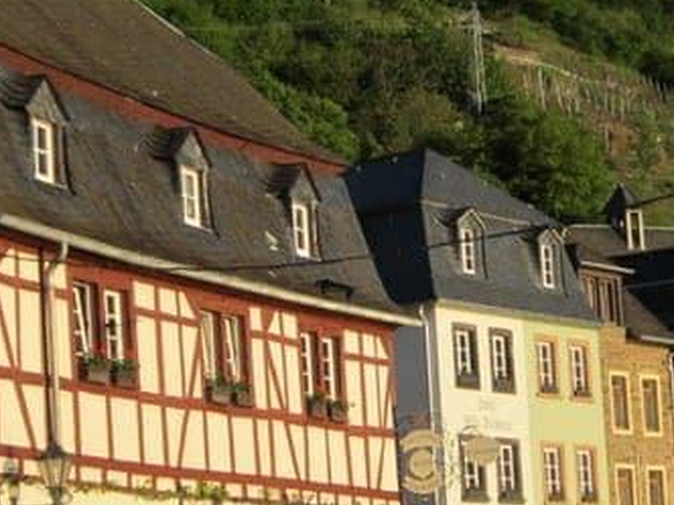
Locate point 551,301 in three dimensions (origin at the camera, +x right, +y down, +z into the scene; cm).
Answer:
(481, 109, 6635)

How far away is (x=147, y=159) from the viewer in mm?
39686

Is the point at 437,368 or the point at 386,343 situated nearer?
the point at 386,343

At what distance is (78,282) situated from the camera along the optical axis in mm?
36636

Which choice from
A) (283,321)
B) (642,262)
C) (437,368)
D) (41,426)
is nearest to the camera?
(41,426)

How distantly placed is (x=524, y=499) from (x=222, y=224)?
960 inches

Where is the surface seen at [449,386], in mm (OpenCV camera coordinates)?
(2353, 2799, 61807)

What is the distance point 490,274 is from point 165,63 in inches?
828

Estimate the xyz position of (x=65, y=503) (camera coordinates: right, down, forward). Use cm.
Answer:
(-320, 298, 3507)

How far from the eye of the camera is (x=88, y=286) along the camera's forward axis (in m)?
36.9

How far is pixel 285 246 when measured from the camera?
139 ft

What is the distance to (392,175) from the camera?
64.6 metres

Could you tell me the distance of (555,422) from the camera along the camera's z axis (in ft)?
216

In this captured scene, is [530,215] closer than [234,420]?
No

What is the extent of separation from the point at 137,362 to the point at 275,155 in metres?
7.27

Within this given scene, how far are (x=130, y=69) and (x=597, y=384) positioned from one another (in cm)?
2800

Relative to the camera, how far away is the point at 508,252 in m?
65.5

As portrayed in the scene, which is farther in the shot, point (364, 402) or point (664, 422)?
point (664, 422)

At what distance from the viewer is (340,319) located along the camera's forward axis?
1712 inches

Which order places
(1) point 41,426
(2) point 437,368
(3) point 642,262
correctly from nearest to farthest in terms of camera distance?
(1) point 41,426 < (2) point 437,368 < (3) point 642,262

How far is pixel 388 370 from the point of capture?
45.2m

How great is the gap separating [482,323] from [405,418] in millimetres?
4217

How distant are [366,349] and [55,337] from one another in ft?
31.2
